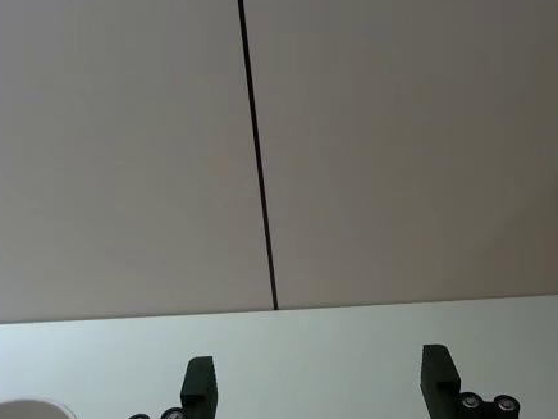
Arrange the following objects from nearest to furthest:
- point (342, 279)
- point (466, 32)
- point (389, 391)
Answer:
point (466, 32) → point (389, 391) → point (342, 279)

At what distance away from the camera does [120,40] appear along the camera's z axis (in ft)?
1.30

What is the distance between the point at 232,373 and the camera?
1.456 ft

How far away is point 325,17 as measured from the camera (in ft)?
1.24

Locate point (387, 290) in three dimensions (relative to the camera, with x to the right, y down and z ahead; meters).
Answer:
(0.107, 0.080, 0.494)

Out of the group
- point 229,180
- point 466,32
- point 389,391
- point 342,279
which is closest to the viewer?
point 466,32

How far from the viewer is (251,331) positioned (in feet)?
1.61

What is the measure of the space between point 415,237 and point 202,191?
0.20 m

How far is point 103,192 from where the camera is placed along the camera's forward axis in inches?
18.18

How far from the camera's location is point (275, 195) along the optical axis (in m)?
0.45

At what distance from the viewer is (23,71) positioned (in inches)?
16.32

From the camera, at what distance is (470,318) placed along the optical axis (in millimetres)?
473

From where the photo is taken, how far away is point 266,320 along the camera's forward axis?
0.50m

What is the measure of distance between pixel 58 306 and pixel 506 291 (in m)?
0.45

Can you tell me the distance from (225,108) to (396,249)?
0.663ft

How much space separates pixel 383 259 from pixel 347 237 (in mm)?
42

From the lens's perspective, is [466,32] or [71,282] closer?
[466,32]

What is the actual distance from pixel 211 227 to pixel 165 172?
6.6cm

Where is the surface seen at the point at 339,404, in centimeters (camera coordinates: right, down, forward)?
(4.9, 15.8, 40.3)

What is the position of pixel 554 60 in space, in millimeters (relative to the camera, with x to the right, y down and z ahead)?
(214, -115, 379)

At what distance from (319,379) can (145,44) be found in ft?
1.01

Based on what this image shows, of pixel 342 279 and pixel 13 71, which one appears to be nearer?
pixel 13 71
